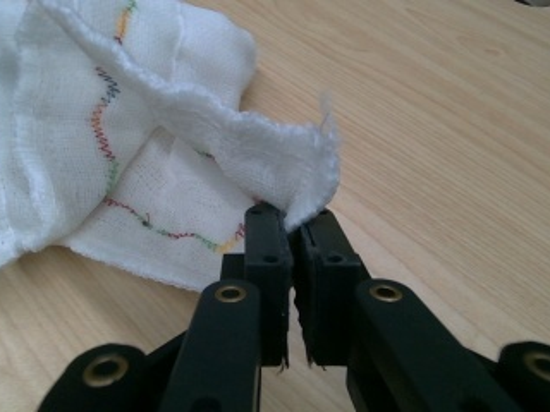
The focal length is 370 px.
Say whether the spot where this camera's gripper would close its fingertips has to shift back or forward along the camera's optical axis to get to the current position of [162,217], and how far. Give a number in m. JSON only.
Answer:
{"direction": "forward", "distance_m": 0.018}

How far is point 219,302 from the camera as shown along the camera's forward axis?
66mm

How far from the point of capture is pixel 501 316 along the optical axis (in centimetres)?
15.3

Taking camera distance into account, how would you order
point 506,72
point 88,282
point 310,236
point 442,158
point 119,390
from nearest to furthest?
point 119,390
point 310,236
point 88,282
point 442,158
point 506,72

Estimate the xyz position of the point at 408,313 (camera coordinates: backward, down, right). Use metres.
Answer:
(-0.064, 0.018, 0.022)

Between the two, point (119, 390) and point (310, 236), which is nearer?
point (119, 390)

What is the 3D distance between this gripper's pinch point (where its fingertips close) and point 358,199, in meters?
0.070

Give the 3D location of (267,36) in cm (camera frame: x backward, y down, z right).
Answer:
(-22.5, -10.2, -0.5)

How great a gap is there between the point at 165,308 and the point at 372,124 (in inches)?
5.43

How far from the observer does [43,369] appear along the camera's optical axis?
12.0cm

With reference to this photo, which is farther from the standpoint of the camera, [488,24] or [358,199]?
[488,24]

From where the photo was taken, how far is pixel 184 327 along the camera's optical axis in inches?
5.09

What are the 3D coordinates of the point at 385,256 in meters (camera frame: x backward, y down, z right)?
(-0.160, 0.021, 0.046)

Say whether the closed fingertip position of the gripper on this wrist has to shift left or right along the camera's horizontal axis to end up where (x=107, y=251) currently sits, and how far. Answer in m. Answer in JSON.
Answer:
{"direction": "left", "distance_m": 0.061}

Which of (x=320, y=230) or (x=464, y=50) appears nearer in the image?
(x=320, y=230)

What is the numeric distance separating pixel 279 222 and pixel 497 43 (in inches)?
9.48

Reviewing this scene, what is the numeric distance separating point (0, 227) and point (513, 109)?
0.255 meters

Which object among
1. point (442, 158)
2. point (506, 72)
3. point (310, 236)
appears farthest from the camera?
point (506, 72)

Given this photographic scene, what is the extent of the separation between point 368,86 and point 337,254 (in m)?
0.161

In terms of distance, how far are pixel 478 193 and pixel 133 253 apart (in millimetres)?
159

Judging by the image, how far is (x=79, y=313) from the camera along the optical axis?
131mm

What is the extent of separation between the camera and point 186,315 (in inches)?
4.94

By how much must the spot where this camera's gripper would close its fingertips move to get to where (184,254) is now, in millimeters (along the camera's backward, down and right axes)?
(-11, 10, -33)

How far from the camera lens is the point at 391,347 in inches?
2.23

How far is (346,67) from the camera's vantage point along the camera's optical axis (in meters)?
0.219

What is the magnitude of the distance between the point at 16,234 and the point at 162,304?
51 mm

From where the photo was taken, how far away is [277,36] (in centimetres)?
22.6
